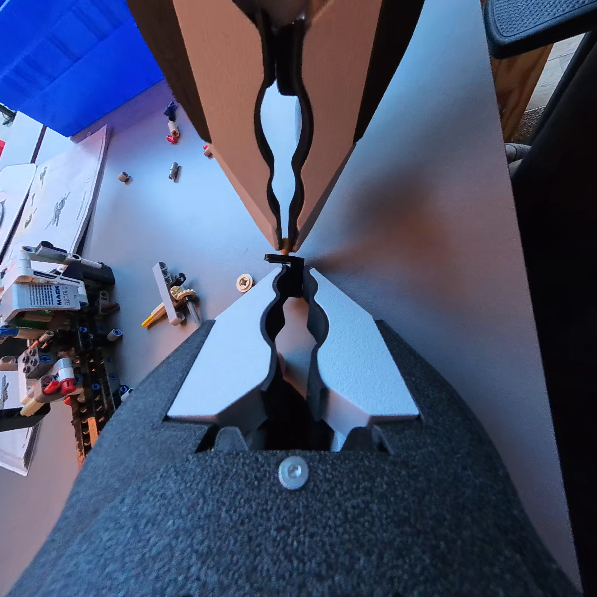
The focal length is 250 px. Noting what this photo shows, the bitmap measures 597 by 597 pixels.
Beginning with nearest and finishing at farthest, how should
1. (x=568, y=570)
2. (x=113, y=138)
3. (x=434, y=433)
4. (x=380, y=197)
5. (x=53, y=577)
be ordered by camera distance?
(x=53, y=577) → (x=434, y=433) → (x=568, y=570) → (x=380, y=197) → (x=113, y=138)

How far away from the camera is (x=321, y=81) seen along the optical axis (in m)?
0.09

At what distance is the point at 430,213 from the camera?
132 millimetres

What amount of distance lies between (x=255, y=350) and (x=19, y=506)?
30.9 cm

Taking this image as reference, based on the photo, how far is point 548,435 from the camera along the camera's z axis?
0.10 m

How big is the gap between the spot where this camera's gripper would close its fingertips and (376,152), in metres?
0.09

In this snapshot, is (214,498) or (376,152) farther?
(376,152)

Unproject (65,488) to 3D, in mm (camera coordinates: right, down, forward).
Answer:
(-183, 150, 197)

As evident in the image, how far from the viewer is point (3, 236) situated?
0.37 meters

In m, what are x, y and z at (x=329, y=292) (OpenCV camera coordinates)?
(0.014, -0.003, 0.112)

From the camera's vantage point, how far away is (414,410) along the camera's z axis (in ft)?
0.21

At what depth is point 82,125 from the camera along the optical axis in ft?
1.12

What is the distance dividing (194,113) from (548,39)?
267 mm

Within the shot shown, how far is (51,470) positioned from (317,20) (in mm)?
340

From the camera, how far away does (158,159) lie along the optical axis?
0.25 meters

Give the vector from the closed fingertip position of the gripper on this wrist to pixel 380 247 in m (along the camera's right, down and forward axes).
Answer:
(0.045, -0.014, -0.013)

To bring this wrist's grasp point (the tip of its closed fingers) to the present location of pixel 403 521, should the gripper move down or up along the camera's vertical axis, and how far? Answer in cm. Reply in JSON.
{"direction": "down", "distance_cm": 5.3}

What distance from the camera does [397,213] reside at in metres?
0.14

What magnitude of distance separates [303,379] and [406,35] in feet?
0.49

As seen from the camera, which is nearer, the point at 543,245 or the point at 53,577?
the point at 53,577

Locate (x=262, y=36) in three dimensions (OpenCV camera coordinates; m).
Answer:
(-0.011, -0.084, 0.080)

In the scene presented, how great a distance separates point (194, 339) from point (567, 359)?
5.68 inches

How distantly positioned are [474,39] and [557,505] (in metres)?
0.23

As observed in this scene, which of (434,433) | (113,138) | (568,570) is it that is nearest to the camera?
(434,433)

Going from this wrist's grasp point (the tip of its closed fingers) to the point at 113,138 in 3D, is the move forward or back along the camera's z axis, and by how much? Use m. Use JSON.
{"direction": "forward", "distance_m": 0.153}

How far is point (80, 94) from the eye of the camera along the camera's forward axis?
30.0cm
